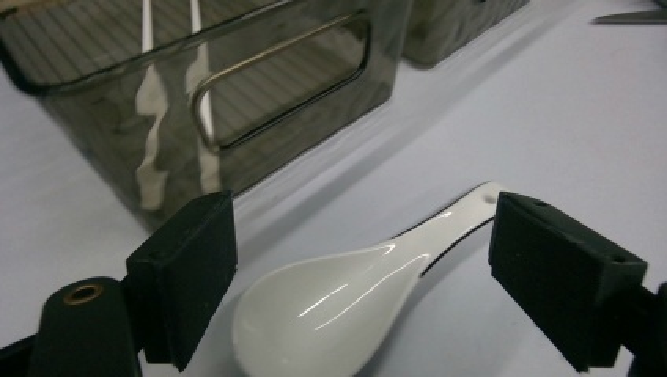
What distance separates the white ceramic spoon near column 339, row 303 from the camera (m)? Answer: 0.11
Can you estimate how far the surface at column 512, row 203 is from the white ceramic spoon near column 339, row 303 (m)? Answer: 0.06
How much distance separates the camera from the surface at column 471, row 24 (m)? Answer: 0.22
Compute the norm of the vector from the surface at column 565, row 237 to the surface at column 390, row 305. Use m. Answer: 0.07
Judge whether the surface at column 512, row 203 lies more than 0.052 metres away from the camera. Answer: Yes.
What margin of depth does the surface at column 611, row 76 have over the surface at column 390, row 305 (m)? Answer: 0.09
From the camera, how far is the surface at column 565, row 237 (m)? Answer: 0.07
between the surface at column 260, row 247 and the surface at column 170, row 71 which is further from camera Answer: surface at column 260, row 247
